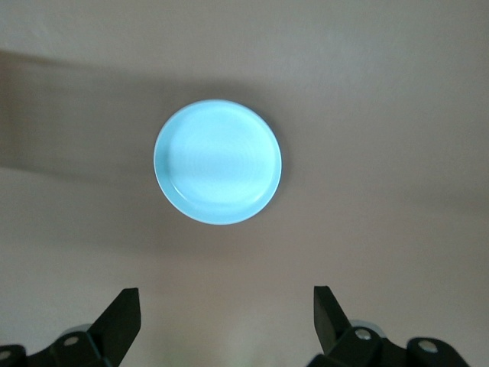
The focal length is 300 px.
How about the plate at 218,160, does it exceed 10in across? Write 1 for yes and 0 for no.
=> 0
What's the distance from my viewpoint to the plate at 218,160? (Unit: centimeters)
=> 43.6cm
